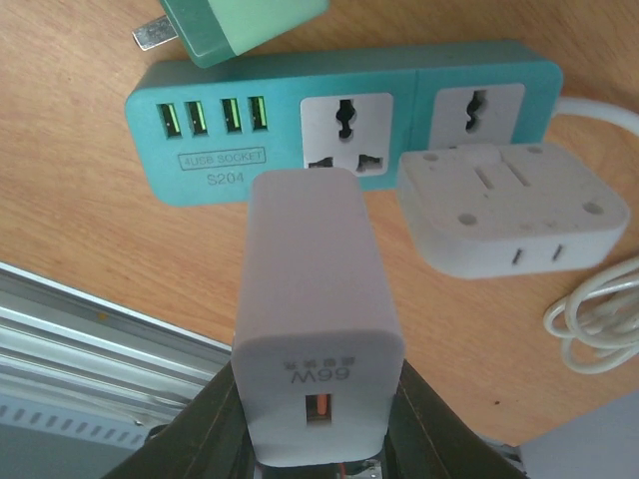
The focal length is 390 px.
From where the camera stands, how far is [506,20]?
0.508ft

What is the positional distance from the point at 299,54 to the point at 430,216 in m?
0.083

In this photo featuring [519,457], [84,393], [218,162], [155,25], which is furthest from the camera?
[519,457]

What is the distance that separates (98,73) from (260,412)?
0.147 metres

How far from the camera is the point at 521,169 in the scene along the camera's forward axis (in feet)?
0.446

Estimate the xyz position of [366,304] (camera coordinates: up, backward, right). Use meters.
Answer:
(-0.011, -0.064, 0.008)

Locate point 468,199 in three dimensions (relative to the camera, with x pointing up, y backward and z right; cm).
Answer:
(1.2, -12.3, 4.8)

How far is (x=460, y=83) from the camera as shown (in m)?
0.138

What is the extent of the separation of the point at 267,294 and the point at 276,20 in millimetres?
85

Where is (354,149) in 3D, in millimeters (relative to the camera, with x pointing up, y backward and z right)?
(33, -150, 15)

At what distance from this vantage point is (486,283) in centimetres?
25.4

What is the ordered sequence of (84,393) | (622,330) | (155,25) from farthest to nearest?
1. (84,393)
2. (622,330)
3. (155,25)

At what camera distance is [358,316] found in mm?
62

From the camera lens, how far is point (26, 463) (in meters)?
0.293

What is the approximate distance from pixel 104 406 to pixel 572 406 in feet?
1.383

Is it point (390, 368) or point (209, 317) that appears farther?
point (209, 317)

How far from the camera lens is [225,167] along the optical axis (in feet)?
0.493

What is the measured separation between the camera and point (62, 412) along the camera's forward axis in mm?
291

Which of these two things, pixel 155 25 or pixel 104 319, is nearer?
pixel 155 25

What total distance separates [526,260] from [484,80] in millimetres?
67

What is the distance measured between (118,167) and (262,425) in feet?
0.483

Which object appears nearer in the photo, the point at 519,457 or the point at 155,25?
the point at 155,25

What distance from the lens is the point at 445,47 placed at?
0.153 m
